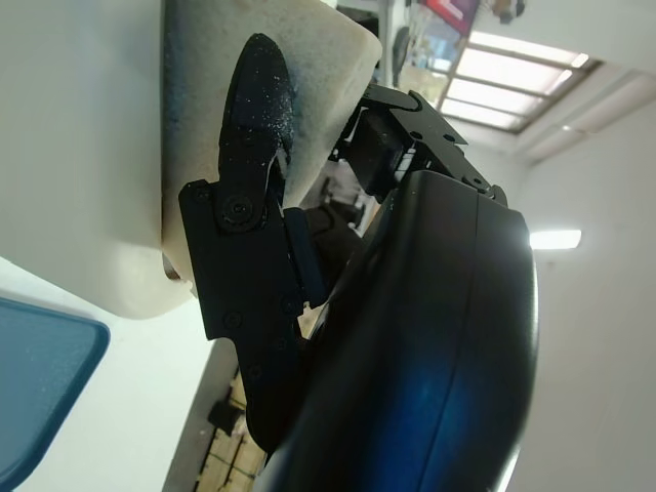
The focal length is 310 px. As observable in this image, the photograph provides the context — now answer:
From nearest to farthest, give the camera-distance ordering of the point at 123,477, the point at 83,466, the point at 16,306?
1. the point at 16,306
2. the point at 83,466
3. the point at 123,477

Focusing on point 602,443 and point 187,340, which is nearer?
point 187,340

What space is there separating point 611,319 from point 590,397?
63.5cm

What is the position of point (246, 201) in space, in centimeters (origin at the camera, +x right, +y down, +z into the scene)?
(-1.8, -1.0, 7.6)

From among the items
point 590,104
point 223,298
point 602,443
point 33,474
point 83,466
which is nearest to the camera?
point 223,298

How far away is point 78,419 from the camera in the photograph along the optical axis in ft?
1.071

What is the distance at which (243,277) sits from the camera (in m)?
0.074

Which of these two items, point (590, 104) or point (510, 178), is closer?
point (590, 104)

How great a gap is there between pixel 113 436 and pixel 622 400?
3106 mm

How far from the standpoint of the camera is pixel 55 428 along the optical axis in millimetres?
297

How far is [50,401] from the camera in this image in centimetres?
28.5

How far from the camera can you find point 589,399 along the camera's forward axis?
7.627ft

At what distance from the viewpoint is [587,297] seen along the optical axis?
8.806 ft

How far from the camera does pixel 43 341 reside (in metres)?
0.254

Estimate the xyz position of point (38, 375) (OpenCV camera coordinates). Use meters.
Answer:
(-0.242, 0.117, 0.261)

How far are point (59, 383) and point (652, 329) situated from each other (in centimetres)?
322.2

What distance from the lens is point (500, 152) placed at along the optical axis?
428.1 centimetres

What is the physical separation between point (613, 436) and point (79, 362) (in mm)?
3172

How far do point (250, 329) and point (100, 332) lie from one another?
1.068ft

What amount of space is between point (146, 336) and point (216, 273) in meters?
0.395

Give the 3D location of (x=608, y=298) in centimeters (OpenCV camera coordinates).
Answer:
(241.4, 48.2, 250.5)

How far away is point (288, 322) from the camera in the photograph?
2.88 inches

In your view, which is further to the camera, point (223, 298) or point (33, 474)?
point (33, 474)
